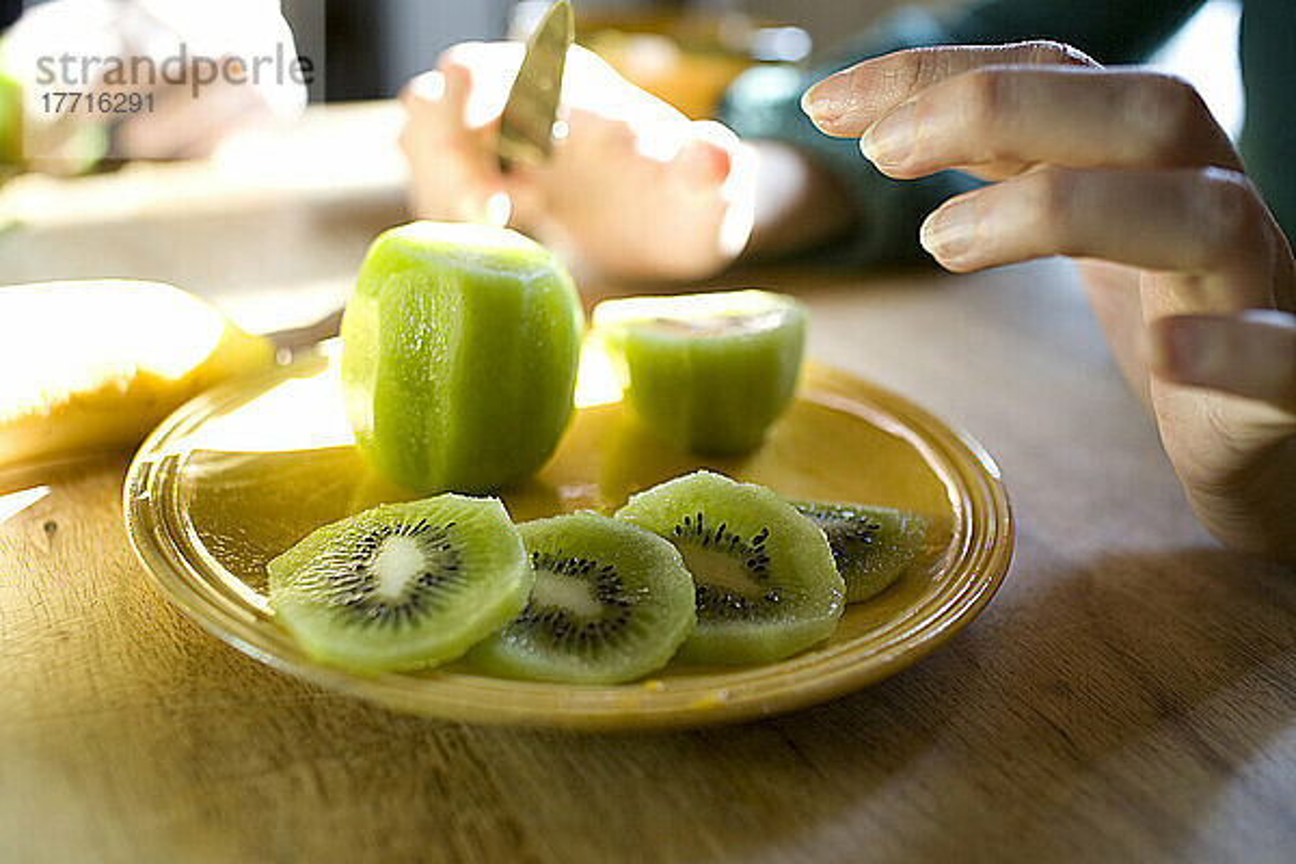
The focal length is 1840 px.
Q: Looking at this photo, what's the depth of the yellow plate at 320,476?
a. 372 millimetres b. 596 millimetres
A: a
Q: quick q: the spot at 817,463 farther from cam than the spot at 42,685?
a. Yes b. No
A: a
Q: Tell me how far into the scene the spot at 273,383 sits, measured from the camera.
a. 228 millimetres b. 708 millimetres c. 402 millimetres
A: c
Q: Range to the spot at 1070,491?
a. 215 millimetres b. 114 millimetres c. 404 millimetres d. 759 millimetres
A: c
